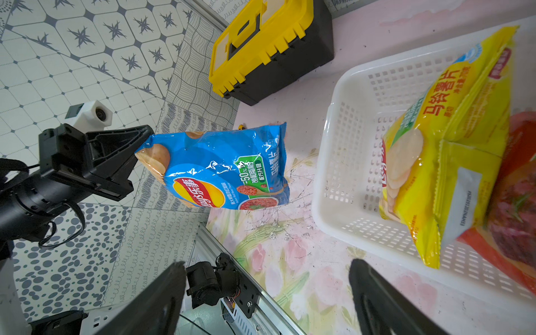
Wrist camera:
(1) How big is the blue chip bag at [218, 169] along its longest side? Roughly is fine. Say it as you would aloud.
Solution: Eighteen centimetres.
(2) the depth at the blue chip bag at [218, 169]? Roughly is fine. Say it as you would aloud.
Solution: Twenty-three centimetres.
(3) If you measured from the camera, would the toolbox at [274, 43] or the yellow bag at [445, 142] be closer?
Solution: The yellow bag.
